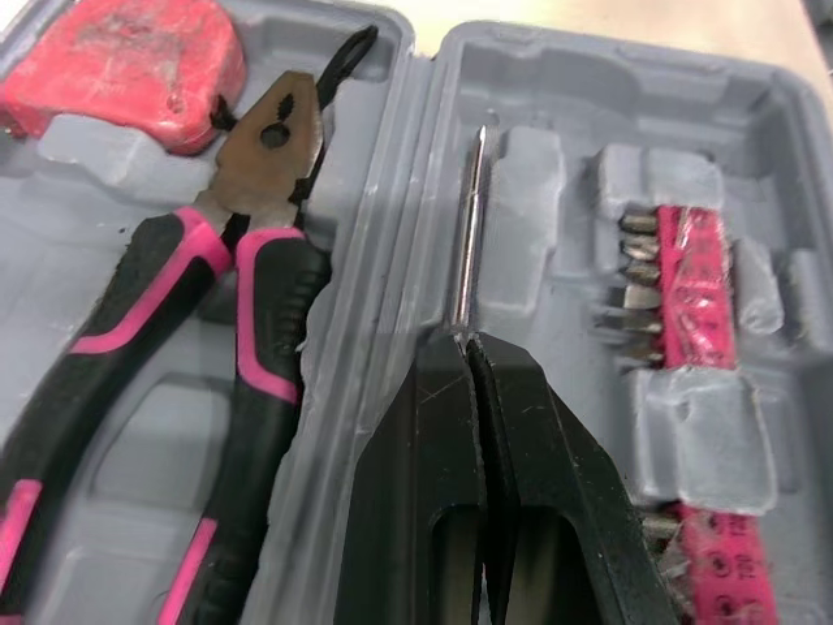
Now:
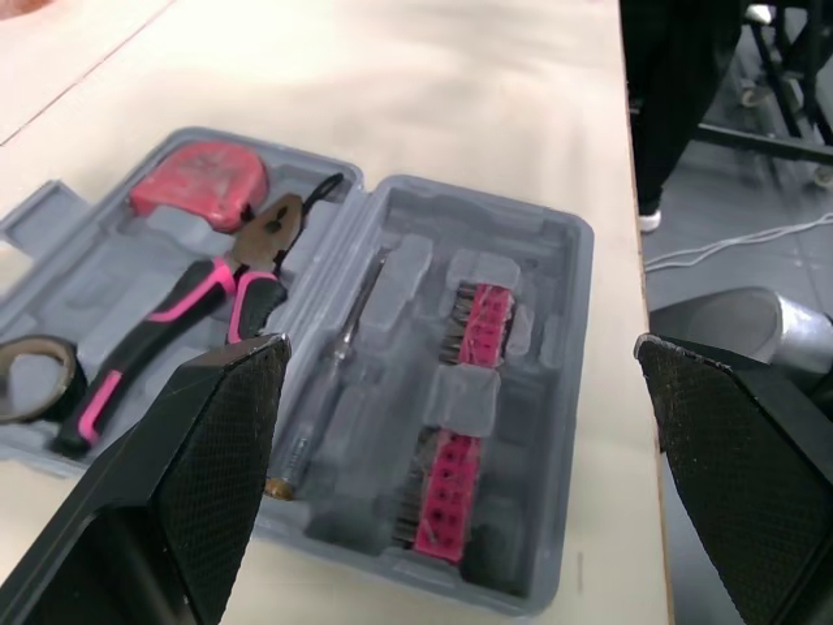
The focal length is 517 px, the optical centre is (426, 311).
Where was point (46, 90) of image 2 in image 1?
out of view
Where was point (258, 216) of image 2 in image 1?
[242, 119]
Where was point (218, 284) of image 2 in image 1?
[197, 259]
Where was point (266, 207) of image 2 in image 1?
[252, 101]
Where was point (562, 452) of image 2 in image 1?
out of view
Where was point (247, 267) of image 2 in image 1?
[246, 219]
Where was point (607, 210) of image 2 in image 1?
[787, 56]
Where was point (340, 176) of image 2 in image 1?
[372, 32]
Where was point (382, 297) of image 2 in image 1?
[502, 250]
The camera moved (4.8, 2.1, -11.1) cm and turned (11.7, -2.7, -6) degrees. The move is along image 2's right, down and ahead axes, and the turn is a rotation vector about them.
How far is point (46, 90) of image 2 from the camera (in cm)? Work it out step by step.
Match in image 1: out of view, so can't triangulate
Depth ≈ 35.3 cm
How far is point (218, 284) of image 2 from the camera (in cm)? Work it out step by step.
Match in image 1: (197, 259)
Lens distortion: small
With the camera's turn undone = (197, 259) rotated by (-11.7, 2.7, 6) degrees = (227, 343)
Parallax in y = 343 - 284 = 59 px
Pixels from centre = 343 - 311 = 32 px
Depth = (focal length × move down - pixels from centre × move ahead) / parallax = (517 × 2.1 - 32 × (-11.1)) / 59 = (1085.7 - (-355.2)) / 59 = 1440.9 / 59 = 24.4 cm
